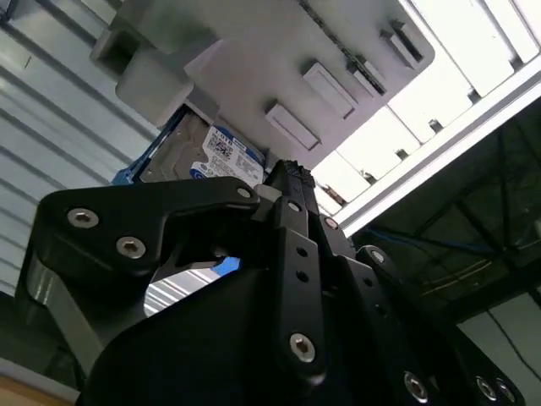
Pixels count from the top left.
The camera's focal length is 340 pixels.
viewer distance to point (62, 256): 0.066 meters.
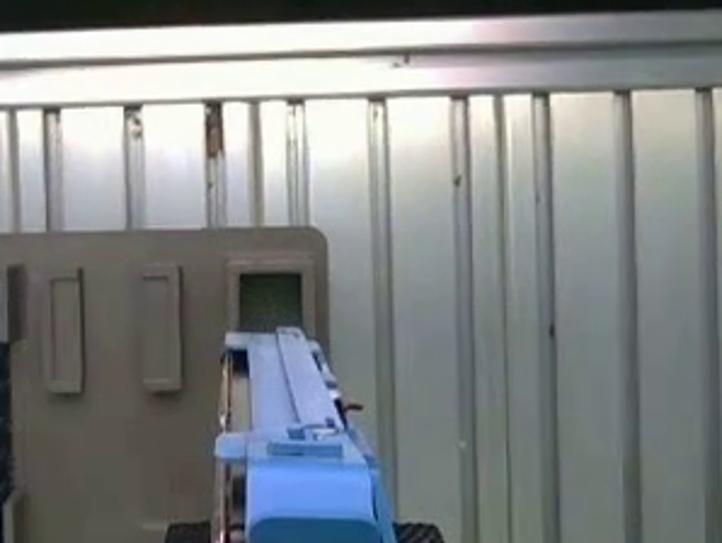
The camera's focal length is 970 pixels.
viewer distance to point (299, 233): 0.461 meters.
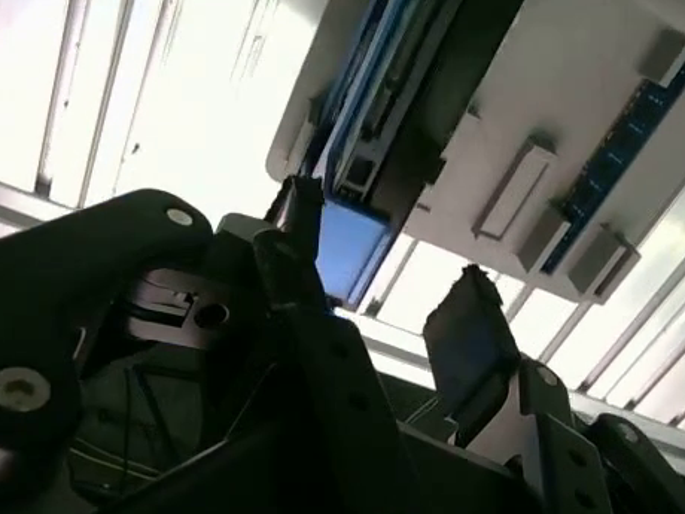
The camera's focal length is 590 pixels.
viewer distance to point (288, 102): 0.301 meters.
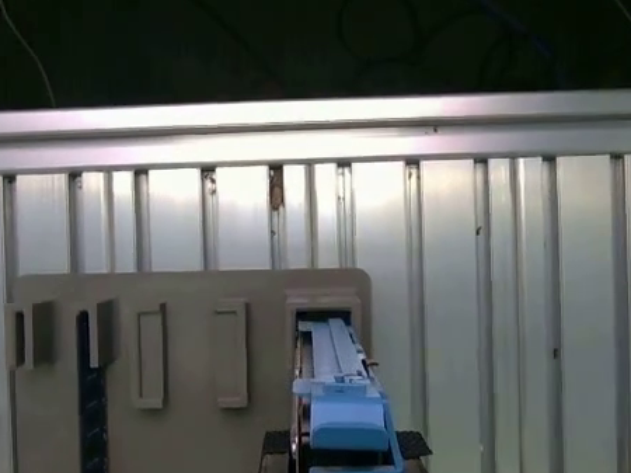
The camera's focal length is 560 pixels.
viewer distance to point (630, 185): 0.325 meters.
